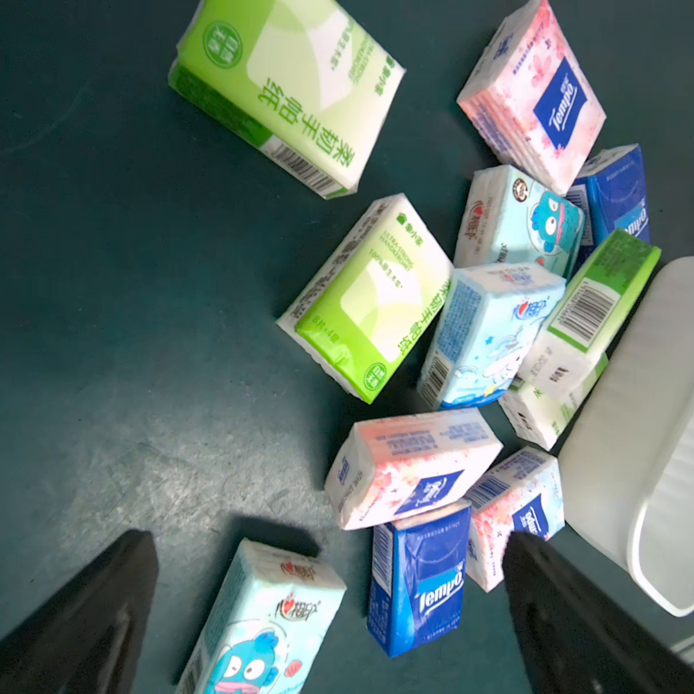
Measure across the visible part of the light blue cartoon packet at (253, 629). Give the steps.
Physical span ~ 5.3 cm
Edge pixels: (210, 610), (315, 656)
Apparent span = sqrt((315 - 210)**2 + (656 - 610)**2) = 115 px
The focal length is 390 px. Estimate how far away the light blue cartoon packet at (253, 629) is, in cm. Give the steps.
Depth = focal length * physical span / apparent span = 390 * 5.3 / 115 = 18.0 cm
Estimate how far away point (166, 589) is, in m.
0.172
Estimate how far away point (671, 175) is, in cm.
29.1
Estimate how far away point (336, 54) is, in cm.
13.9
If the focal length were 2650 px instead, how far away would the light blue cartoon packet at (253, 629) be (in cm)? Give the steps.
Depth = focal length * physical span / apparent span = 2650 * 5.3 / 115 = 122.1 cm
